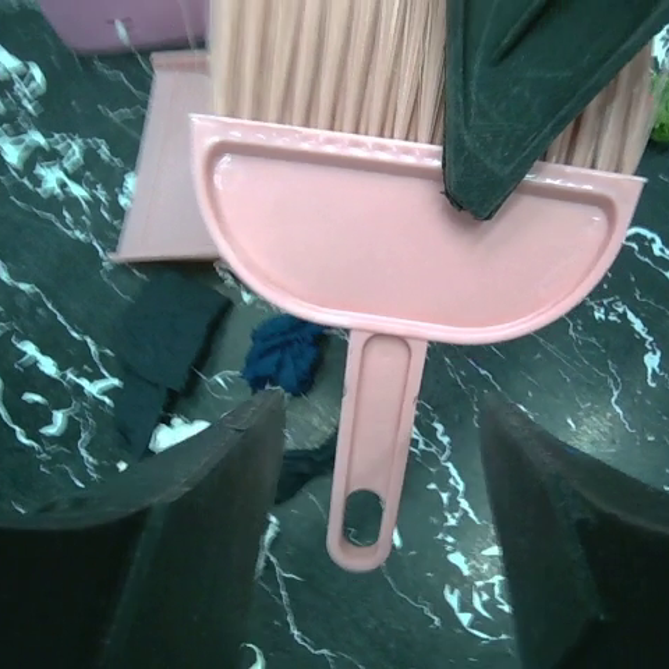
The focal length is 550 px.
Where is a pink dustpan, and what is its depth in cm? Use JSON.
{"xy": [336, 226], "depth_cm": 14.9}
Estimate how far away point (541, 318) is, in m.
0.151
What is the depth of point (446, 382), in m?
0.317
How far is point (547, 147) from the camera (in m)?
0.134
